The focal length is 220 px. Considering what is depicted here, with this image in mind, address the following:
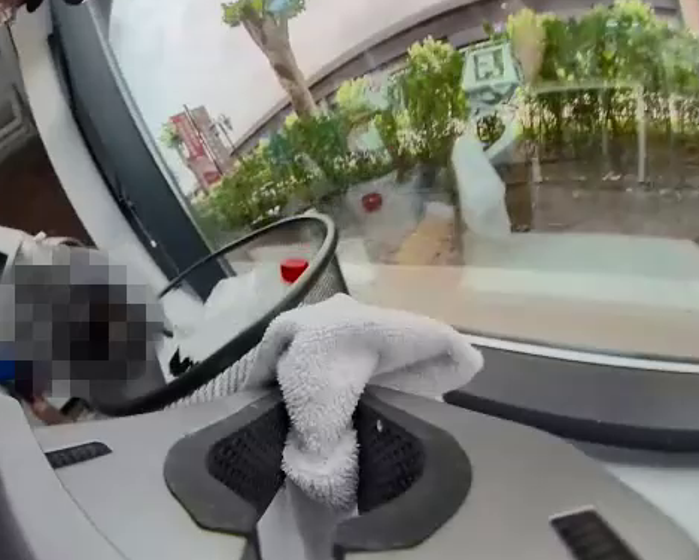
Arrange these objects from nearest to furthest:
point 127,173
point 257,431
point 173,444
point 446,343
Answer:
point 173,444 < point 257,431 < point 446,343 < point 127,173

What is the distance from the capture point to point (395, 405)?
7.8 centimetres

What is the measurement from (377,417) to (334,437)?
21mm

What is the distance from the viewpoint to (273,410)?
2.93 inches

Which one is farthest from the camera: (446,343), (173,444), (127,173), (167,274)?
(167,274)

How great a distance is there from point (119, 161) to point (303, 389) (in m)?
0.757

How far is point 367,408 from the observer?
0.261ft

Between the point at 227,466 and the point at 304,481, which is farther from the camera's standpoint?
the point at 304,481

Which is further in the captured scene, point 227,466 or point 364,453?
point 364,453

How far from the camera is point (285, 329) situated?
0.088 m

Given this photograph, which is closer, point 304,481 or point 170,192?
point 304,481

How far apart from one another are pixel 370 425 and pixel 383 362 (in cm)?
2.5

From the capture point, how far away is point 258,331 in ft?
0.338

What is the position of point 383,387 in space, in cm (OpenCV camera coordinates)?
(1.5, 4.6, 9.1)

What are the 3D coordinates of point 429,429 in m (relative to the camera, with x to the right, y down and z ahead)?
(0.027, 0.047, 0.064)

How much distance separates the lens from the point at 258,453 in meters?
0.069

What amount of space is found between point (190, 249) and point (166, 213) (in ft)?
0.413

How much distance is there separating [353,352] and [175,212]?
68.2 cm

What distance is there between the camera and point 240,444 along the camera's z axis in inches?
2.37

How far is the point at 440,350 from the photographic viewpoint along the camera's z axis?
93 millimetres

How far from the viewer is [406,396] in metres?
0.083

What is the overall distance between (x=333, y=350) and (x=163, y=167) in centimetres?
70.2

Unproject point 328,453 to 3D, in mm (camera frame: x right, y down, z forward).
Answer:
(-7, 72, 81)
